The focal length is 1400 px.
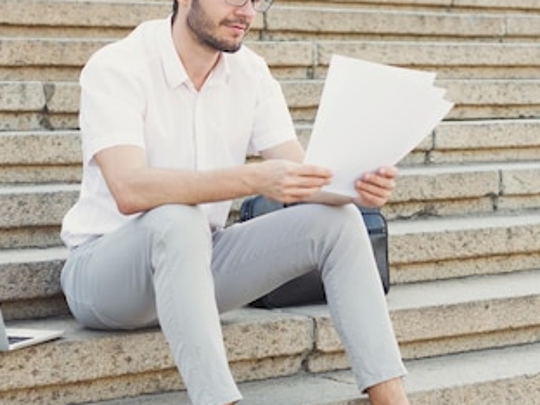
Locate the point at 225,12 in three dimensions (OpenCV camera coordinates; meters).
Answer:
(-0.11, -0.47, 3.49)

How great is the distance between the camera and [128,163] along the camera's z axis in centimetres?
337

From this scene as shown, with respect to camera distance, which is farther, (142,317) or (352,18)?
(352,18)

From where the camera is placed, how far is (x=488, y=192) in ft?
17.0

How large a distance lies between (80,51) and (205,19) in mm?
1675

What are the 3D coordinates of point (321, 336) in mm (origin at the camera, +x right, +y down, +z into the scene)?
(141, 371, 3866)

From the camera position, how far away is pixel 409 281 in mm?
4537

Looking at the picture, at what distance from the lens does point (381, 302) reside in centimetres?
343

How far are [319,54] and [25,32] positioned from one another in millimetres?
1177

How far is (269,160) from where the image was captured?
3606mm

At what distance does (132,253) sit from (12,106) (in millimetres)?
1552

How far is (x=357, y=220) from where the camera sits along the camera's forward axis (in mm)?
3470

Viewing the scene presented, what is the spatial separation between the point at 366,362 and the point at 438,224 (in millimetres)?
1493

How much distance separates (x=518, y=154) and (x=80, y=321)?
2598 mm

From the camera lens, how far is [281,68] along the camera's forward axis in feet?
18.3

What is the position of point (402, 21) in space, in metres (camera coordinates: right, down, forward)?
(0.59, -0.80, 6.19)

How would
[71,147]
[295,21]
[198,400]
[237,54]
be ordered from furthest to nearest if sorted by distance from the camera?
[295,21]
[71,147]
[237,54]
[198,400]

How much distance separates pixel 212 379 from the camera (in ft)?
10.4

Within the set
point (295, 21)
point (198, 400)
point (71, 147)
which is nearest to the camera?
point (198, 400)

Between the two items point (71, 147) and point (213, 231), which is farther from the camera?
point (71, 147)

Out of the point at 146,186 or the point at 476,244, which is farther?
the point at 476,244

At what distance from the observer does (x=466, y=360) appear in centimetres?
410

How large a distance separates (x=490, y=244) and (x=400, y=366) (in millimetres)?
1362
